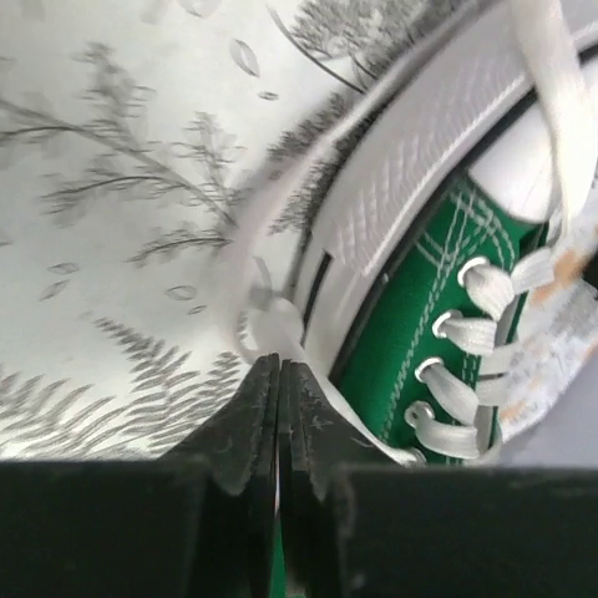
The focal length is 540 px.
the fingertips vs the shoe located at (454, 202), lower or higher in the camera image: lower
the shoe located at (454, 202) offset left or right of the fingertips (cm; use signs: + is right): 4.2
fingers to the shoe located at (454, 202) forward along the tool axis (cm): 2.3
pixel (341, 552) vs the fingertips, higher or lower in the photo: lower
